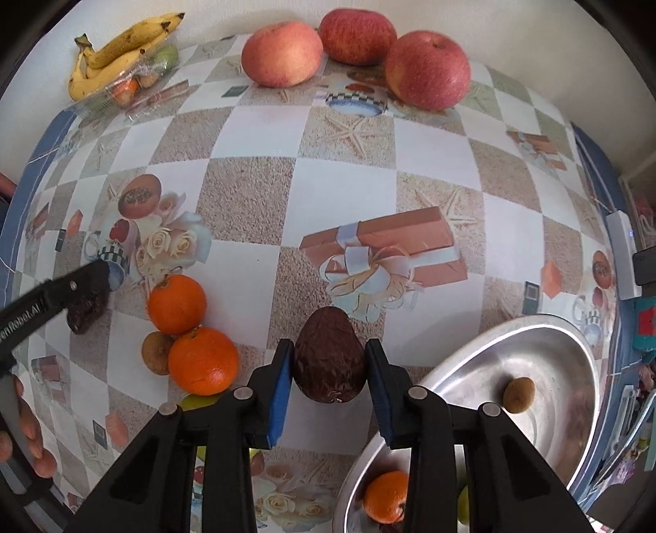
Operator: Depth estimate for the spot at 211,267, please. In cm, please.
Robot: 15.1 centimeters
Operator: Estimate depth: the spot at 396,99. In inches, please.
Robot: 7.0 inches
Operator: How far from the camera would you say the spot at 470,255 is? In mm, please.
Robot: 148 millimeters
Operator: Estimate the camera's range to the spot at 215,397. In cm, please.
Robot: 11.5 centimeters
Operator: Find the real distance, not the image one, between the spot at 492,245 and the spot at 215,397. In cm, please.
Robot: 19.8 centimeters
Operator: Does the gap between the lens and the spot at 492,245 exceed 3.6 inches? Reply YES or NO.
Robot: YES
